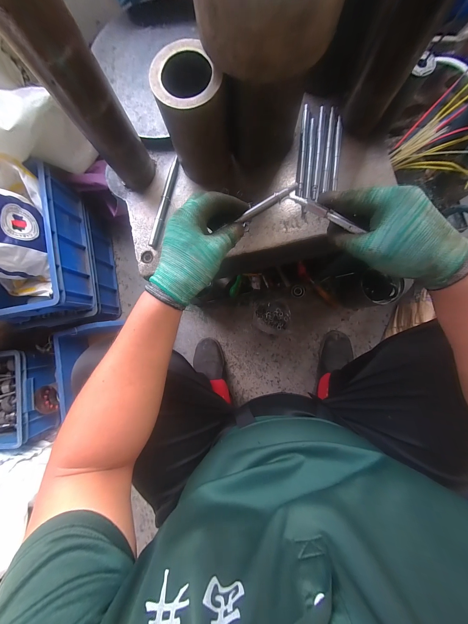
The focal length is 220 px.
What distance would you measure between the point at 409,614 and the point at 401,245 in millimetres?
284

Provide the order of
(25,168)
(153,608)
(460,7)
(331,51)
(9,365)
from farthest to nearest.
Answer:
(9,365), (25,168), (460,7), (331,51), (153,608)

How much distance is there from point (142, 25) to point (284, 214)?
1.410 feet

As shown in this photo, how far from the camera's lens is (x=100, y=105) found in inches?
10.36

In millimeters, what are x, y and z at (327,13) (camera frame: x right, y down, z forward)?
(84, -267, 197)

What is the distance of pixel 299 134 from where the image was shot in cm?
38.5

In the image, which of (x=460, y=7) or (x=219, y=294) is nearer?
(x=460, y=7)

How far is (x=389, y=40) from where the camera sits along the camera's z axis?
274mm

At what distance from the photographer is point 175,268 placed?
0.830 feet

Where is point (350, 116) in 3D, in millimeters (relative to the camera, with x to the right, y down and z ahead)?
(189, -316, 357)

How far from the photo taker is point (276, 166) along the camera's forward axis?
0.391 m

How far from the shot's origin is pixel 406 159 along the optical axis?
0.434m

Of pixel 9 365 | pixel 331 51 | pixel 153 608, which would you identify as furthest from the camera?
pixel 9 365

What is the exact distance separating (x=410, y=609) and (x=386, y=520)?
0.187 ft

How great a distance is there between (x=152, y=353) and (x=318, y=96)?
1.672 feet

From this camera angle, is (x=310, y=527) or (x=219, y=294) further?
(x=219, y=294)

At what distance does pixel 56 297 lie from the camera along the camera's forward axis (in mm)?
554

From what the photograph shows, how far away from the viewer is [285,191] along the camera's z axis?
26.3cm

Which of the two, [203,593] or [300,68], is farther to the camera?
[300,68]

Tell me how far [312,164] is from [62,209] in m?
0.674

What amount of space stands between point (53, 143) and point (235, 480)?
84.8cm

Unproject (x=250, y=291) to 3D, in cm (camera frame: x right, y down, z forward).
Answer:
(5.9, -7.4, 80.4)

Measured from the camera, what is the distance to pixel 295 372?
2.582ft
